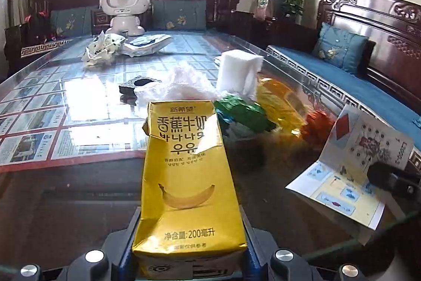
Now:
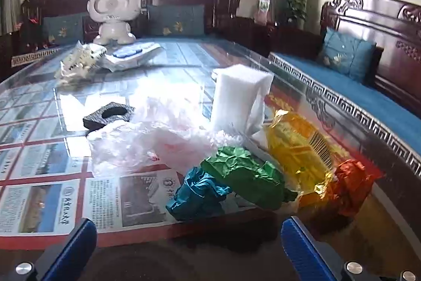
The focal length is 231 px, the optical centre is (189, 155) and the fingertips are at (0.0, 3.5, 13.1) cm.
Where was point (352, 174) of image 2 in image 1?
[317, 118]
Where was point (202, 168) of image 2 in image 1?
[215, 106]
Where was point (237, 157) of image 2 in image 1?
[236, 99]
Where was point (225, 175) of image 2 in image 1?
[229, 109]
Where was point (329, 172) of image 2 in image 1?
[303, 121]
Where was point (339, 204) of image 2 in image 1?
[310, 141]
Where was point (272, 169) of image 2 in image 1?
[258, 109]
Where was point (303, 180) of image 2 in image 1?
[284, 126]
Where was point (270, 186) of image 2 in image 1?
[258, 116]
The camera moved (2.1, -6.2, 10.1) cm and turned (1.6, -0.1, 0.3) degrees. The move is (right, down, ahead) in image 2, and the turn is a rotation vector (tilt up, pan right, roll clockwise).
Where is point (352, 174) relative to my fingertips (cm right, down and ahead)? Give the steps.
Match in image 1: (317, 118)
Lens distortion: too large to triangulate
Estimated depth ~ 18.0 cm
Right of the camera ~ 15.6 cm
Down from the camera ~ 1.8 cm
From the fingertips = (right, down, depth) - fingertips = (15.6, 1.8, 18.0) - (0.0, 3.5, 13.1) = (15.6, -1.7, 4.9) cm
Between the fingers? no
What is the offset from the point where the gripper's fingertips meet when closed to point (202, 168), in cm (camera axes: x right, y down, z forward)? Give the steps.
Match in image 1: (215, 106)
Lens distortion: small
With the camera's turn undone = (215, 106) rotated by (-1.6, 0.1, -0.3) degrees = (215, 113)
Shift in y = 113 - 168 = -55 px
Pixels from centre = 113 - 155 = -42 px
Depth = (focal length * move down - pixels from centre * move ahead) / shift = (231 * (-6.2) - (-42) * 10.1) / (-55) = (-1432.2 - (-424.2)) / (-55) = -1008 / (-55) = 18.3 cm
Right of the camera = (x - centre x) * depth / focal length = (202 - 189) * 18.3 / 231 = 1.0 cm
Down from the camera = (y - centre y) * depth / focal length = (168 - 155) * 18.3 / 231 = 1.0 cm
From the fingertips = (right, down, depth) - fingertips = (1.0, 1.0, 18.3) - (0.0, 3.5, 13.1) = (1.0, -2.5, 5.2) cm
Between the fingers? no
